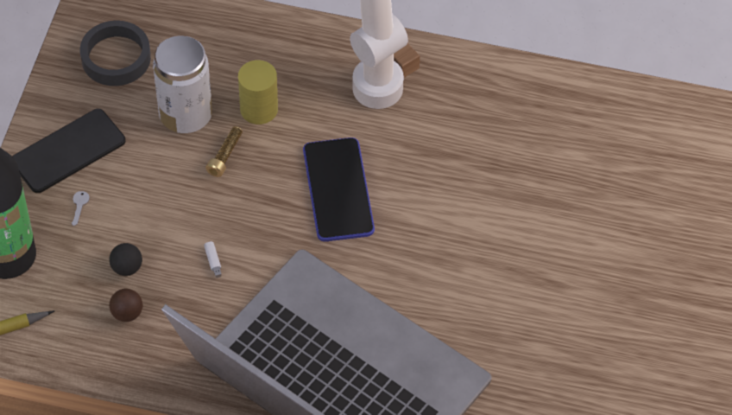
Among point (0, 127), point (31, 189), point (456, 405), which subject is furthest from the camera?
point (0, 127)

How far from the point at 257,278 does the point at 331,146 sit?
0.739 feet

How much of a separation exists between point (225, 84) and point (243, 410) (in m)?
0.508

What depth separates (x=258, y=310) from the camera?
9.135 feet

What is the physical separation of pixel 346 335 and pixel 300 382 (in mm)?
90

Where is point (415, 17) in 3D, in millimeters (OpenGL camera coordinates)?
(91, 349, -4012)

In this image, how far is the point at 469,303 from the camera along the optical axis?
2.807 meters

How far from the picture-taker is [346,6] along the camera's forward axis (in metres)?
4.025

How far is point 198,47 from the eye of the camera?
9.403ft

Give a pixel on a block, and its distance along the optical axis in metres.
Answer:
(407,60), 2.985 metres

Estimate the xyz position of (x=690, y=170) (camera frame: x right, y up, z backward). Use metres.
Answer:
(0.435, 0.049, -2.925)

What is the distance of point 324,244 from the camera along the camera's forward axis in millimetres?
2855

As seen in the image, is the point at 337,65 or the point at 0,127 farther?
the point at 0,127

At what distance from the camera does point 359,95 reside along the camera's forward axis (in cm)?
296.6

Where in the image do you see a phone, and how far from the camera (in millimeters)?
[338, 189], 2893 millimeters

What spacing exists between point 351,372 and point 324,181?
0.969 feet

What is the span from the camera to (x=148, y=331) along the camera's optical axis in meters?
2.780

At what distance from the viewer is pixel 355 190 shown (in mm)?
2893

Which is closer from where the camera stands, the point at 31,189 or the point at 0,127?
the point at 31,189
